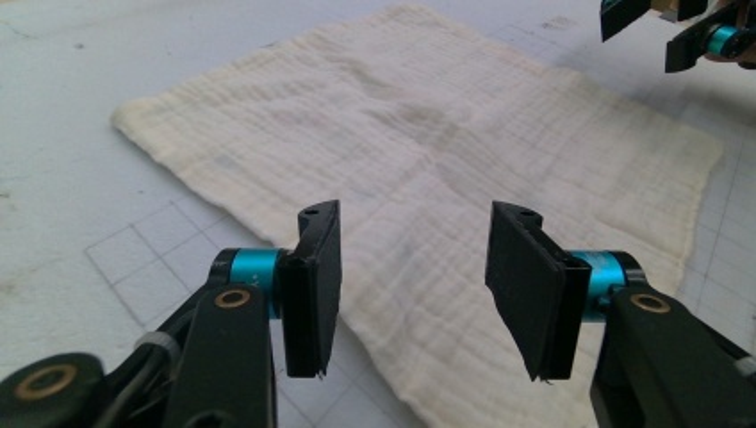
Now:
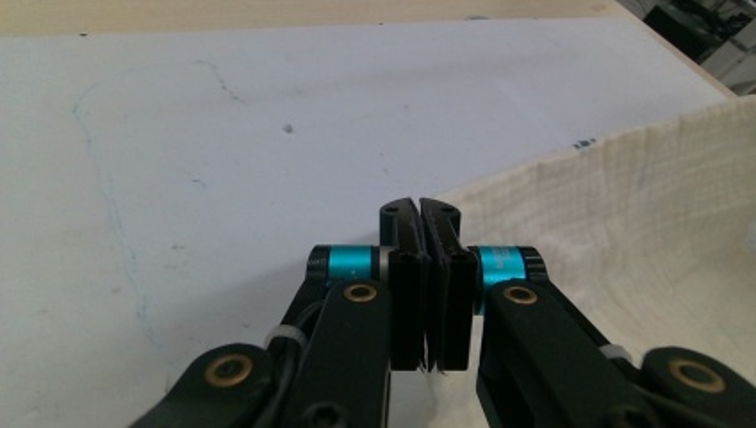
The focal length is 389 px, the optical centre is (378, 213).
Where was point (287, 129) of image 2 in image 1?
[78, 46]
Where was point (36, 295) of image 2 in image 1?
out of view
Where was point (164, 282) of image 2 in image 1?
out of view
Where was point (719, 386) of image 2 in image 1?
on the gripper
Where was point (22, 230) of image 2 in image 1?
out of view
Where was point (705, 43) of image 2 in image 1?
out of view
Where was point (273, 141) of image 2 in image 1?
[66, 55]
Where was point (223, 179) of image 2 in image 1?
[19, 81]
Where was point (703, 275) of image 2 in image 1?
[464, 64]
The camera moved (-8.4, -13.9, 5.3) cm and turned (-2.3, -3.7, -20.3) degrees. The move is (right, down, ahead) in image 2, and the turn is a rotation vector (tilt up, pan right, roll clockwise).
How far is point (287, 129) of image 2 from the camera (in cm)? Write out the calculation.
Match in image 1: (78, 46)
Lens distortion: small
Without the rotation = (78, 46) rotated by (2.3, 3.7, 20.3) degrees = (186, -54)
Shift in y = -54 - 129 = -183 px
Pixels from centre = -54 - 213 = -267 px
Depth = (focal length * move down - pixels from centre * move ahead) / shift = (389 * (-13.9) - (-267) * 5.3) / (-183) = (-5407.1 - (-1415.1)) / (-183) = -3992 / (-183) = 21.8 cm
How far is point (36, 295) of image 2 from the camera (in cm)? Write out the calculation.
Match in image 1: out of view, so can't triangulate
Depth ~ 13.6 cm
